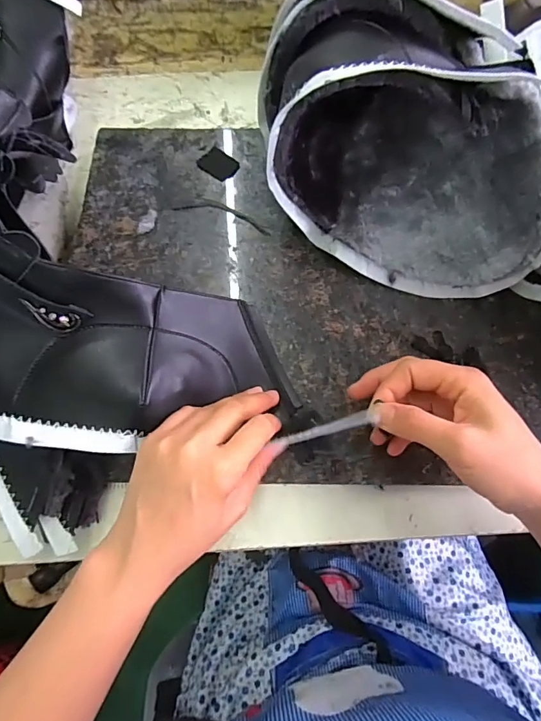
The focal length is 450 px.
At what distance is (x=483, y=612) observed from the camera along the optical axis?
448 mm

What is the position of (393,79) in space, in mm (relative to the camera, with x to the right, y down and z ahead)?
(83, -192, 291)

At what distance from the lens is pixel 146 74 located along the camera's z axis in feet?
1.665

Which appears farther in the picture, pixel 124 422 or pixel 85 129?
pixel 85 129

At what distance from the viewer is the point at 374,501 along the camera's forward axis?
0.373 metres

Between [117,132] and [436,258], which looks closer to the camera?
[436,258]

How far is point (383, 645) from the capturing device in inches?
15.48

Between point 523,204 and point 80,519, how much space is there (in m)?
0.409

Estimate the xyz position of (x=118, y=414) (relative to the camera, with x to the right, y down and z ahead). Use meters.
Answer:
(-0.107, 0.038, 0.323)

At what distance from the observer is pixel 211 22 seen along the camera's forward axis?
480 mm

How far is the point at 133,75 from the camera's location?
50.8 cm

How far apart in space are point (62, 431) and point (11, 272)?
0.112 m

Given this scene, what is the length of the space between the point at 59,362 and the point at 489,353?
34.3 cm

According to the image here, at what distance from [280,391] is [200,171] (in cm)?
24.2

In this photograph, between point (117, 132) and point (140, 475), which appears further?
point (117, 132)

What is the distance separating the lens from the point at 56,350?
0.322m

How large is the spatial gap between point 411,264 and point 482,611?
350 millimetres

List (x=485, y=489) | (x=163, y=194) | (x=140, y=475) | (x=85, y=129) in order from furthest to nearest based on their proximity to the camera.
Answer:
1. (x=85, y=129)
2. (x=163, y=194)
3. (x=140, y=475)
4. (x=485, y=489)

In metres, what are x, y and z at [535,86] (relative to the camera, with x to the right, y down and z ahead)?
(0.177, -0.183, 0.282)

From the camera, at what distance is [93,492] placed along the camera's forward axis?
1.167 ft

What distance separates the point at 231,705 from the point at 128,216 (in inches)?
17.69

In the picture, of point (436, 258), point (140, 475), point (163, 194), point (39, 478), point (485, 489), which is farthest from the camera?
point (163, 194)

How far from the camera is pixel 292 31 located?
338 millimetres
